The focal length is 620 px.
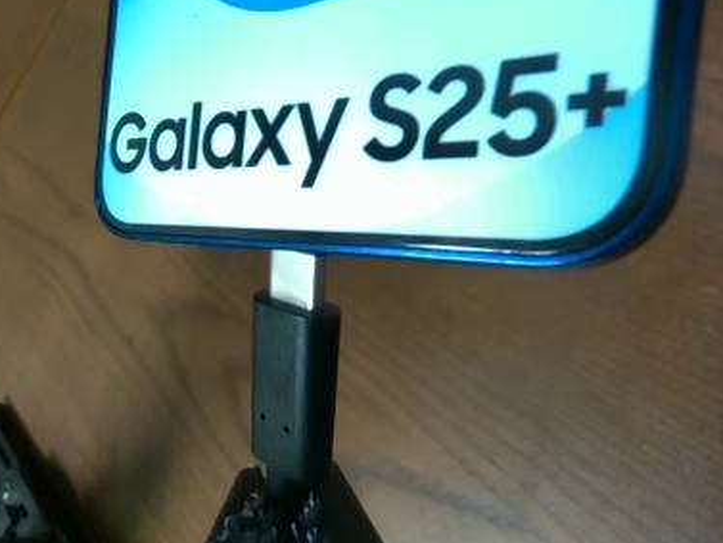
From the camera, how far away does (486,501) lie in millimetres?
297

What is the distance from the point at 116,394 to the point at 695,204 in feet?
1.294

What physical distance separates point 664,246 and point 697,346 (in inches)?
1.85

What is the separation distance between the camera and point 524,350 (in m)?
0.313

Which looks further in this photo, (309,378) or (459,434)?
(459,434)

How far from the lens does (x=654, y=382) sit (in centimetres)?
28.0

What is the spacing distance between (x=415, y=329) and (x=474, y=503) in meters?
0.094

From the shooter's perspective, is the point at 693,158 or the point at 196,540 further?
the point at 196,540

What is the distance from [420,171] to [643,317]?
0.255m

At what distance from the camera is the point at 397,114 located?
0.227 feet

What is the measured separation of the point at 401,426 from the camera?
1.087 ft

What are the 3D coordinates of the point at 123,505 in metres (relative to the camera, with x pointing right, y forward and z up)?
(-0.169, 0.419, -0.167)

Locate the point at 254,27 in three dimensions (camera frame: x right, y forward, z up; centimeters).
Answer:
(-1.4, 7.9, 3.1)

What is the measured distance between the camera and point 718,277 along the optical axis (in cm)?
28.3

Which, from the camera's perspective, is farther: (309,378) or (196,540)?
(196,540)

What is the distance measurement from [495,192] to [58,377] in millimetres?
533

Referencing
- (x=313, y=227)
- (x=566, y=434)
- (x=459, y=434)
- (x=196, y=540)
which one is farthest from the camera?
(x=196, y=540)

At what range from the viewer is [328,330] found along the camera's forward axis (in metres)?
0.085

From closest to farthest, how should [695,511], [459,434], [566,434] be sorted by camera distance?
[695,511] < [566,434] < [459,434]

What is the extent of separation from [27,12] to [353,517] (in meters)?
0.864

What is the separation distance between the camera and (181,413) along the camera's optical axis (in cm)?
41.8

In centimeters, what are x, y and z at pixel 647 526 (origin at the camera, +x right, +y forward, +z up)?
(11.3, 26.4, -10.2)

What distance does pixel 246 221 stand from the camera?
7.7cm
